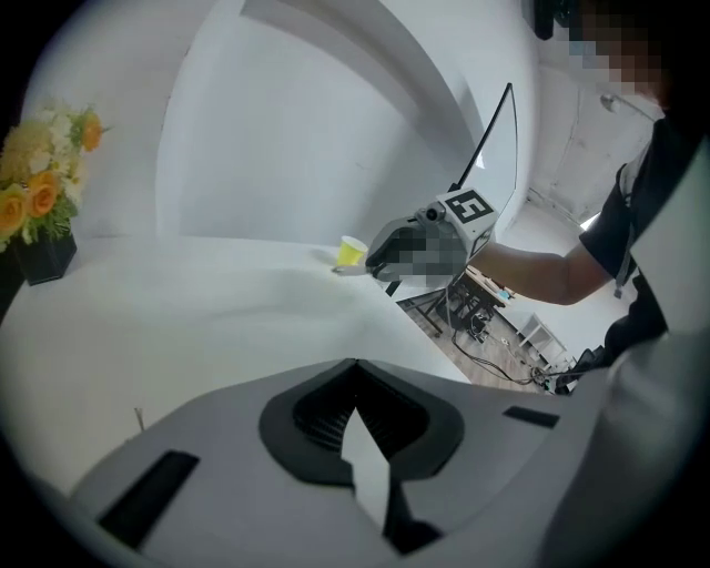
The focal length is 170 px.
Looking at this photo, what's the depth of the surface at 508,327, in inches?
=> About 126.9 in.
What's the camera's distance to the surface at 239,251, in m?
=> About 0.311 m.
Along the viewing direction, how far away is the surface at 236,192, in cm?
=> About 41.7 cm.
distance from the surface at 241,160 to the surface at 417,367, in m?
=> About 0.681 m.
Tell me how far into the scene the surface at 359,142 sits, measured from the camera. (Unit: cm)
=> About 52.3 cm.
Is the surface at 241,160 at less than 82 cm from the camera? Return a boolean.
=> True
